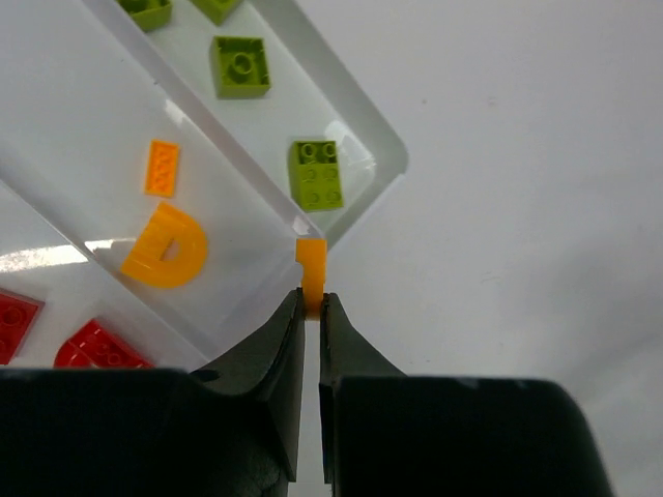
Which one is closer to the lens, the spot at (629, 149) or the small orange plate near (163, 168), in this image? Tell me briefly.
Going with the small orange plate near (163, 168).
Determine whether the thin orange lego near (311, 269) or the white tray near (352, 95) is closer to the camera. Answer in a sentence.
The closer one is the thin orange lego.
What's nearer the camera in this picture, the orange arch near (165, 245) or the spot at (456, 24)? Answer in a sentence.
I'd say the orange arch near (165, 245).
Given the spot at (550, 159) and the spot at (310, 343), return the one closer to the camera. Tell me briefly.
Going with the spot at (310, 343).
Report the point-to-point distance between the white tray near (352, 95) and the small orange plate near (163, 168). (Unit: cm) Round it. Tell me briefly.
Roughly 14 cm in a straight line.
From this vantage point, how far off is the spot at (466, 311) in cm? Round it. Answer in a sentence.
I'd say 36 cm.
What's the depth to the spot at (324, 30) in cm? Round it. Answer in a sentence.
It's about 31 cm away.
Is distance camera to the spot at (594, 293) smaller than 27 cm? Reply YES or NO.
NO.
